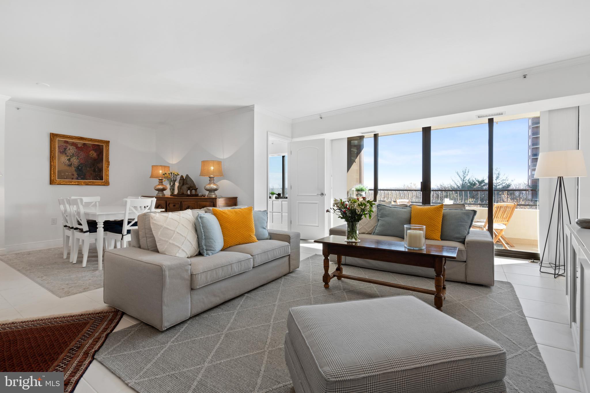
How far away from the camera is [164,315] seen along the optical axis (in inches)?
76.2

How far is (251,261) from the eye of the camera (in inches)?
104

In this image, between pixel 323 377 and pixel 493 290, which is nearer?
pixel 323 377

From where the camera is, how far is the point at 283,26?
2512mm

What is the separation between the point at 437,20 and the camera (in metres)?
2.43

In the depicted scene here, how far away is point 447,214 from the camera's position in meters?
3.42

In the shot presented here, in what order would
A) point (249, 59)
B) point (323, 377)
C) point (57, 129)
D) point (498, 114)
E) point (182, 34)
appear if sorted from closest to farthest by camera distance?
point (323, 377), point (182, 34), point (249, 59), point (498, 114), point (57, 129)

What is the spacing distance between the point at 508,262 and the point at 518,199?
1276 millimetres

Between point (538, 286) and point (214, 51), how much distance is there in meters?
4.19

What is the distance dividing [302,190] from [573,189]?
13.2 ft

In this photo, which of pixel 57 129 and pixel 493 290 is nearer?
pixel 493 290

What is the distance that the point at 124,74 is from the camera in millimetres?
3486

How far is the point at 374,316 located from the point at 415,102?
12.8 ft

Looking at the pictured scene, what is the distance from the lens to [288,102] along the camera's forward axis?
464 centimetres

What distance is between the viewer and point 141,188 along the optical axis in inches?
245

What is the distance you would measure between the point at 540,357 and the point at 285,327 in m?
1.57

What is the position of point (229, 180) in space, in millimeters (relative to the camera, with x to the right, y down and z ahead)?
(-1190, -289, 5148)

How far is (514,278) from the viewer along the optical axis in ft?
10.5

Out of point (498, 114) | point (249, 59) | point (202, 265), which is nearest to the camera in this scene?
point (202, 265)

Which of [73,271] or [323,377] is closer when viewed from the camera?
[323,377]

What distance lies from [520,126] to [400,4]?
358 centimetres

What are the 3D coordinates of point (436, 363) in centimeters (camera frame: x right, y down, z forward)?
(50, 59, 99)

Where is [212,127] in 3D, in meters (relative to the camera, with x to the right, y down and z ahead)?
(-1.57, -1.31, 5.39)
